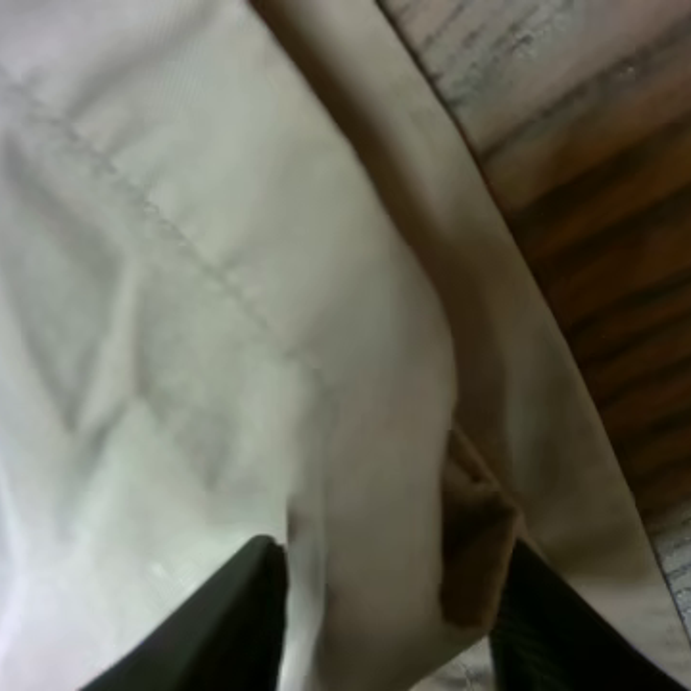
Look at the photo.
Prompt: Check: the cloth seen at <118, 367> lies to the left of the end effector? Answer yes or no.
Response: Yes.

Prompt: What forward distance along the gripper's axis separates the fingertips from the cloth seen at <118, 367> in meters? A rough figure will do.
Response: Close to 0.02 metres.

